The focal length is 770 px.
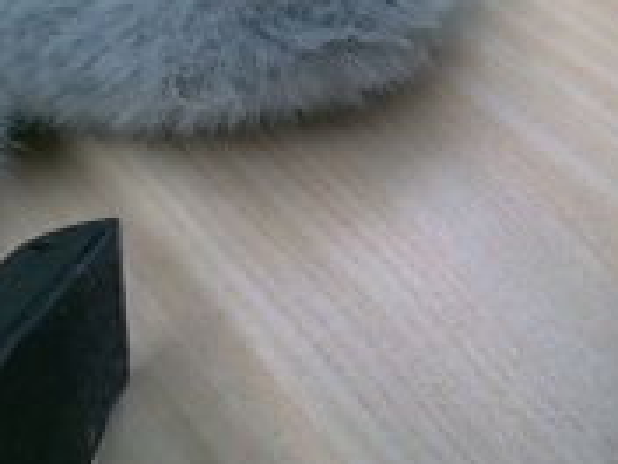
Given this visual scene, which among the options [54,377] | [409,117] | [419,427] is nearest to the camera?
[54,377]

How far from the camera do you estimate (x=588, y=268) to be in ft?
0.362

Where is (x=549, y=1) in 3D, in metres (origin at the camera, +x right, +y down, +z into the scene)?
(0.043, -0.041, 0.134)

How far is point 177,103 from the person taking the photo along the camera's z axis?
0.116 metres

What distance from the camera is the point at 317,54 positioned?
11.4 centimetres

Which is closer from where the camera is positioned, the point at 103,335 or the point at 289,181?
the point at 103,335

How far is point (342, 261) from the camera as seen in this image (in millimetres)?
112

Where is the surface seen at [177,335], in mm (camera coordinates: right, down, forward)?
(-18, 14, 108)

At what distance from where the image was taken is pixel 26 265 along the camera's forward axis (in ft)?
0.255

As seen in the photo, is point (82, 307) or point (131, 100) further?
point (131, 100)

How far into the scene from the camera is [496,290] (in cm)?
10.9

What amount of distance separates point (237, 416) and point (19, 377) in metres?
0.041

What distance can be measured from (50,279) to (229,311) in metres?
0.038

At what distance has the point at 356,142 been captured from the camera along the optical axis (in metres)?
0.122

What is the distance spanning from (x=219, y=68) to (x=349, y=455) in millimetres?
58

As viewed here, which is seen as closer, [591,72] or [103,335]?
[103,335]

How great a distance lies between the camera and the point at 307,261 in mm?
113

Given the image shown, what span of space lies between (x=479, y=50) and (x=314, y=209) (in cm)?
4.2

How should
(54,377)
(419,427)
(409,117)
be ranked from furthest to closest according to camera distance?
(409,117) → (419,427) → (54,377)

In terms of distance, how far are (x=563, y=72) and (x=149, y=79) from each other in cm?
6.8

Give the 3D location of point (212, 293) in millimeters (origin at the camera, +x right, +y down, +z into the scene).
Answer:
(-14, 9, 111)

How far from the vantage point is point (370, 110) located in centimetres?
12.5

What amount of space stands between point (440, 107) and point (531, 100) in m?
0.015
